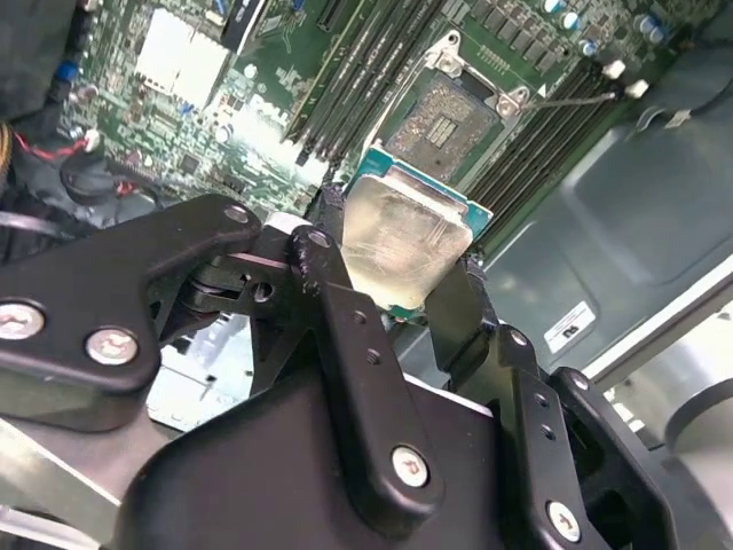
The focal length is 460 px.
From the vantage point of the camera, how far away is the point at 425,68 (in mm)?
275

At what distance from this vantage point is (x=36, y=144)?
0.283 m

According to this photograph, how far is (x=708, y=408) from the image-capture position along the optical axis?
319 millimetres

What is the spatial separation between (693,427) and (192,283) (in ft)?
1.218

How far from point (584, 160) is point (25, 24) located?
32.5 cm

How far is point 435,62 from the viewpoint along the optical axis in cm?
27.2

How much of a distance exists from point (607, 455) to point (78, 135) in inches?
13.55

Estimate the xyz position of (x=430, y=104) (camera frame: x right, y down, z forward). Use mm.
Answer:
(41, -106, 285)

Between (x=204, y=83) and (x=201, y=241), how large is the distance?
22.7 cm

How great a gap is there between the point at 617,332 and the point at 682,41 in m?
0.185

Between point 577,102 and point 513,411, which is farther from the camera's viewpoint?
point 577,102

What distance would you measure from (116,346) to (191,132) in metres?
0.274

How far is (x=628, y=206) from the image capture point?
0.254 metres

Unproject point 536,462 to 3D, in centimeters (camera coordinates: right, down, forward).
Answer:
(2.9, 3.2, 7.5)

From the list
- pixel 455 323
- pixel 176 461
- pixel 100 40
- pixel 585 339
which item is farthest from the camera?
pixel 100 40

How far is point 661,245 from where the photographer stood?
22.0 centimetres

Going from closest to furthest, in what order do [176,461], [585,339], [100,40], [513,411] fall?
1. [176,461]
2. [513,411]
3. [585,339]
4. [100,40]

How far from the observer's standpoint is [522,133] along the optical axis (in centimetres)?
29.5

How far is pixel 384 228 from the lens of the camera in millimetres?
142

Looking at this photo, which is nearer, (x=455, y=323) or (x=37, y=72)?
(x=455, y=323)

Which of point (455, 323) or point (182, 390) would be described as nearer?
point (455, 323)

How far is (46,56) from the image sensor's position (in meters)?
0.242

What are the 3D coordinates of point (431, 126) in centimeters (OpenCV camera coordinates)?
(4.3, -9.4, 29.2)
